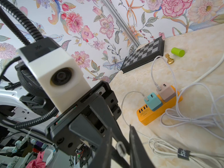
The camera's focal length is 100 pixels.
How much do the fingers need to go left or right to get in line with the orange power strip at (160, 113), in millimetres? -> I'd say 132 millimetres to the right.
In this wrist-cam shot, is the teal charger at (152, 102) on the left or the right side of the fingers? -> I'm going with right.
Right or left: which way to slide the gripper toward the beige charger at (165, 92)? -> The answer is right.
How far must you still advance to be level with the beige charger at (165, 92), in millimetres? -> I'd say 178 millimetres.
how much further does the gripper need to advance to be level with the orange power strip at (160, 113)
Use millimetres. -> 177 millimetres in the pointing direction.
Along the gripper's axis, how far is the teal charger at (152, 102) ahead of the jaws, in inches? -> 6.8 inches from the fingertips.
